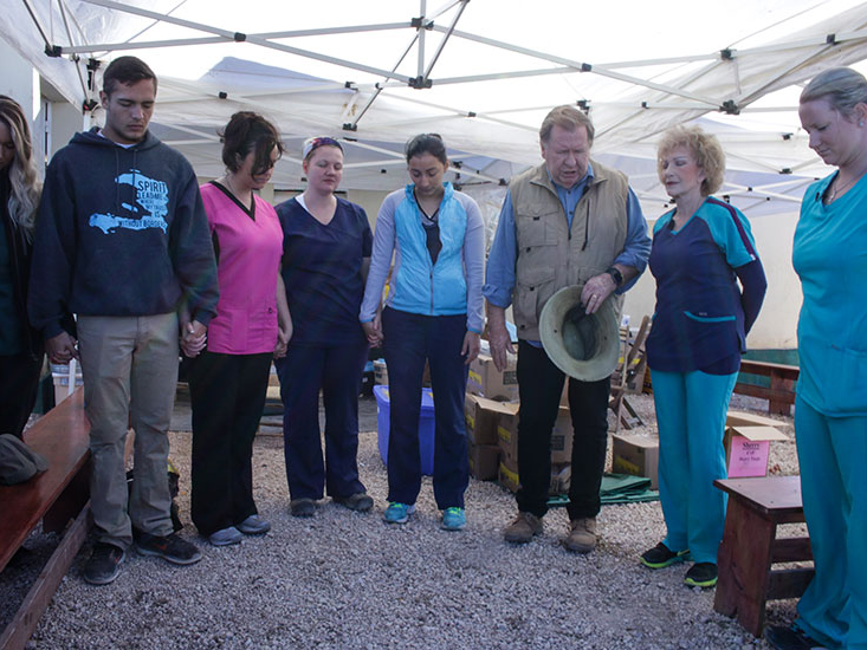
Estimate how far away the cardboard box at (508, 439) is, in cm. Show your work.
Opposite edges: (505, 414), (505, 463)
Actual size ≈ 30.4 cm
Size in pixels = 463 - 414 = 49 px
Focal length ≈ 680 px
Distance from the camera = focal length · actual size / size in pixels = 680 · 30.4 / 49 = 421.9 cm
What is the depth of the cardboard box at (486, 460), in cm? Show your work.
Opposite edges: (484, 444), (484, 481)
Actual size ≈ 23.9 cm
Size in pixels = 481 - 444 = 37 px
Distance from the camera = focal length · actual size / size in pixels = 680 · 23.9 / 37 = 439.2 cm
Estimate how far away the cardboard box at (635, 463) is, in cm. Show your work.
Opposite edges: (652, 435), (652, 488)
Actual size ≈ 34.4 cm
Size in pixels = 488 - 435 = 53 px
Distance from the camera = focal length · actual size / size in pixels = 680 · 34.4 / 53 = 441.4 cm
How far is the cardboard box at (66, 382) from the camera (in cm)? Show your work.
Opposite edges: (52, 364), (57, 405)
Actual size ≈ 32.3 cm
Size in pixels = √((57 - 52)² + (405 - 364)²) = 41 px
Distance from the camera = focal length · actual size / size in pixels = 680 · 32.3 / 41 = 535.7 cm
